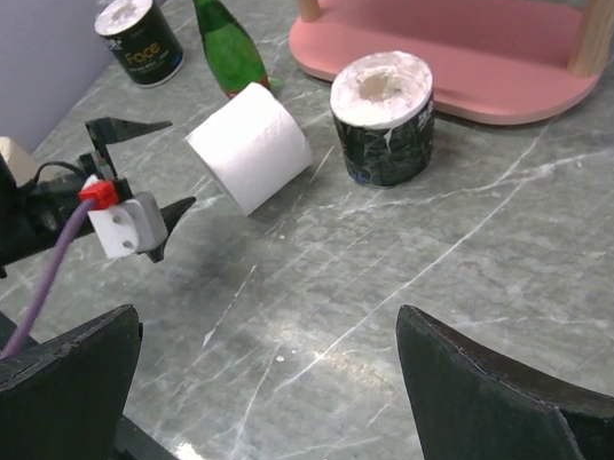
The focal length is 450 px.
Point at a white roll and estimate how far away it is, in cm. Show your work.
Location: (252, 145)
Opposite edges: (220, 109), (283, 186)
Span in the image = √((283 - 220)² + (186 - 109)²) = 99 px
Real span ≈ 10.7 cm
Depth = focal length · real span / span in the image = 450 · 10.7 / 99 = 48.6 cm
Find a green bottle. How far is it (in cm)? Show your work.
Location: (231, 54)
Opposite edges: (204, 51), (245, 31)
Span in the image = √((245 - 204)² + (51 - 31)²) = 46 px
Real span ≈ 5.7 cm
Depth = focal length · real span / span in the image = 450 · 5.7 / 46 = 55.8 cm
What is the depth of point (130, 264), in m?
0.573
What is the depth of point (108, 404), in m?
0.123
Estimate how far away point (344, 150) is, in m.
0.489
